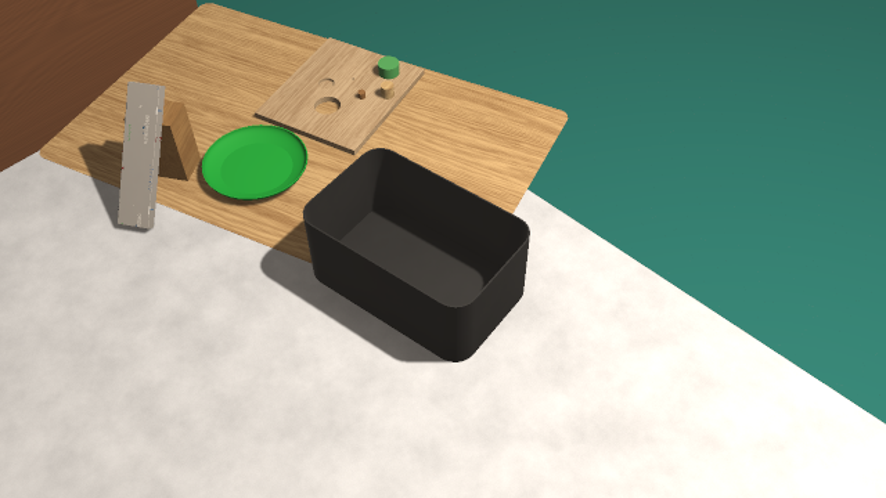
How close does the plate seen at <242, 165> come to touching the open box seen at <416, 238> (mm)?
106 millimetres

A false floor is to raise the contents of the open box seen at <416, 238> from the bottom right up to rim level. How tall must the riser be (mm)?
107 millimetres

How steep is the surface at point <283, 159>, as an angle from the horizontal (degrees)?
1 degree

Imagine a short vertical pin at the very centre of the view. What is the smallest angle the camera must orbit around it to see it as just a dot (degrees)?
40 degrees

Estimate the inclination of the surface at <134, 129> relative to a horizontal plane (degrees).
49 degrees

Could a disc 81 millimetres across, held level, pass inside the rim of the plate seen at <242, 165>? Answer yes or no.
Yes

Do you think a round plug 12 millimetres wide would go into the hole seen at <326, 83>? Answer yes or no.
Yes

